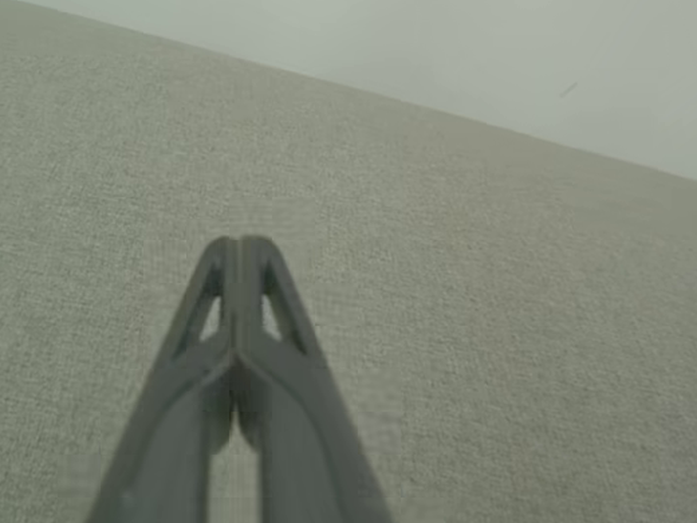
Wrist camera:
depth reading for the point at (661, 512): 26.4 centimetres.
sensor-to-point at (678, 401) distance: 30.9 centimetres.
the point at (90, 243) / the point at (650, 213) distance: 36.2 centimetres.
